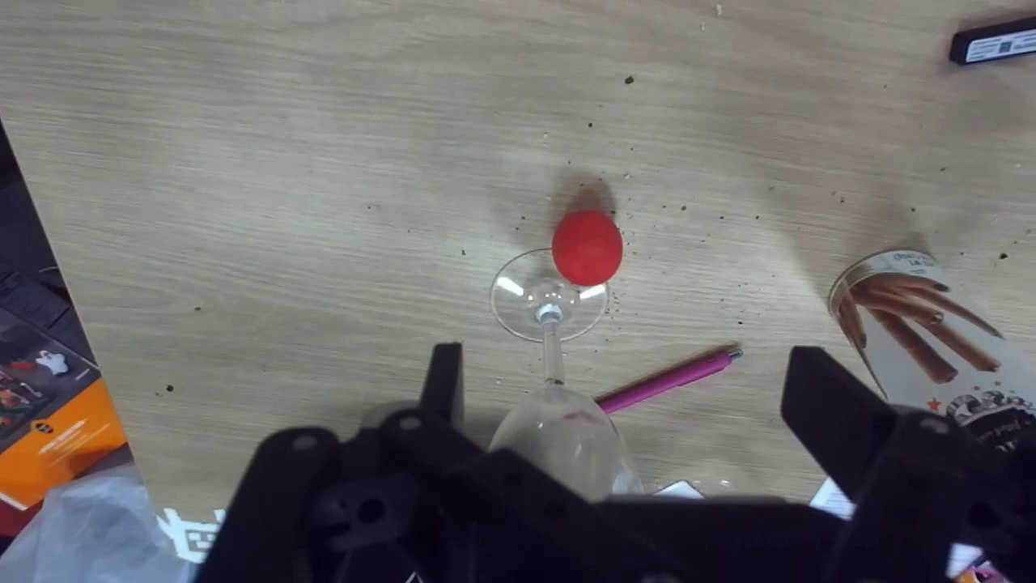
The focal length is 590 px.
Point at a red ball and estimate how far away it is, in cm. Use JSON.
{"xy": [588, 240], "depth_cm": 33.0}
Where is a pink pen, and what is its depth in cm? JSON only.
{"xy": [702, 367], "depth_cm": 42.4}
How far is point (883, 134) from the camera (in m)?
0.33
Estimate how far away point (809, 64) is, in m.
0.30
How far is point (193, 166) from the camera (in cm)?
34.1
